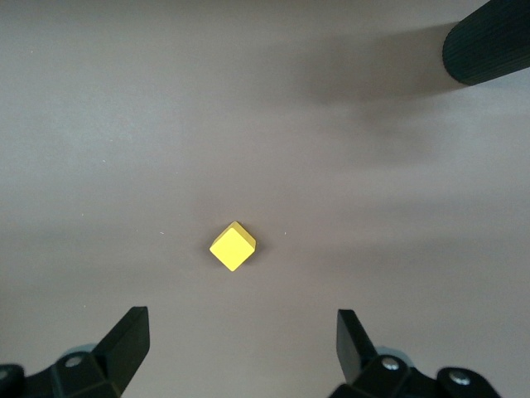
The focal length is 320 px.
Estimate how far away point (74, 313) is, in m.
0.541
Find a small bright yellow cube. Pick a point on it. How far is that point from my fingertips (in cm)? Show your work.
Where the fingertips would meet: pixel (246, 317), depth ≈ 16.4 cm
Small bright yellow cube: pixel (234, 245), depth ≈ 46.3 cm
Forward = object depth - fingertip depth = 46.3 - 16.4 = 29.9 cm
Right of the fingertips ≈ -3.6 cm
Down from the fingertips ≈ 0.5 cm
Straight-line distance = sqrt(forward^2 + right^2 + down^2) = sqrt(29.9^2 + (-3.6)^2 + 0.5^2) = 30.1 cm
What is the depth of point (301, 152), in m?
0.500
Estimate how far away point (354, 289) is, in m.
0.532
